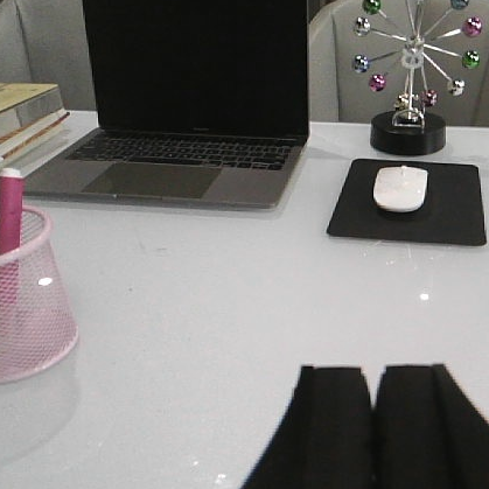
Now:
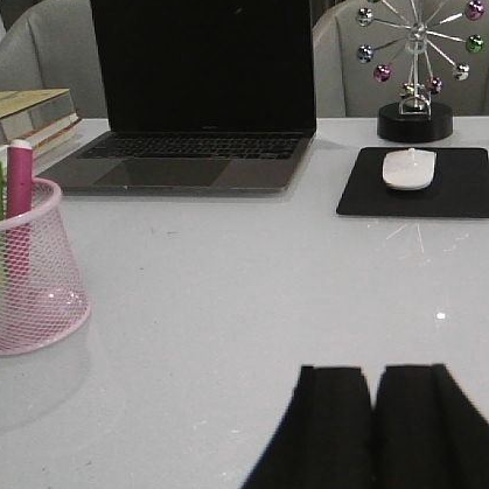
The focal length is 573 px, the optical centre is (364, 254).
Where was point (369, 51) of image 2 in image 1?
[365, 62]
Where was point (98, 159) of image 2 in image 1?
[87, 161]
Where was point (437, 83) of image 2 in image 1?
[431, 96]
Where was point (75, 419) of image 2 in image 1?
[63, 458]
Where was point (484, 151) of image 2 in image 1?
[476, 168]
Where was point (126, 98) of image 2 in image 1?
[116, 96]
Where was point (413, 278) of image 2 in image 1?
[401, 311]
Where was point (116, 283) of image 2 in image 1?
[104, 304]
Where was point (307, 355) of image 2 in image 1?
hidden
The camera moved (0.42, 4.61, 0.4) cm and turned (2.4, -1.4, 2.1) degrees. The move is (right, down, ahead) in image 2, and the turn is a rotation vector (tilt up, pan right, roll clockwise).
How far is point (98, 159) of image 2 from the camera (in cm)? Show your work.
In image 1: (87, 161)
Lens distortion: small
Without the rotation = (87, 161) rotated by (-2.4, 1.4, -2.1) degrees = (103, 196)
Shift in y = 196 - 159 = 37 px
Pixels from centre = 196 - 254 = -58 px
Depth = (focal length · move down - pixels from centre · move ahead) / shift = (573 · 4.61 - (-58) · 0.4) / 37 = (2641.53 - (-23.2)) / 37 = 2664.73 / 37 = 72.0 cm
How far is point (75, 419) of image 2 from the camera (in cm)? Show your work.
In image 1: (63, 458)
Lens distortion: small
Without the rotation = (63, 458) rotated by (-2.4, 1.4, -2.1) degrees = (84, 494)
Shift in y = 494 - 419 = 75 px
Pixels from centre = 494 - 254 = 240 px
Depth = (focal length · move down - pixels from centre · move ahead) / shift = (573 · 4.61 - 240 · 0.4) / 75 = (2641.53 - 96) / 75 = 2545.53 / 75 = 33.9 cm
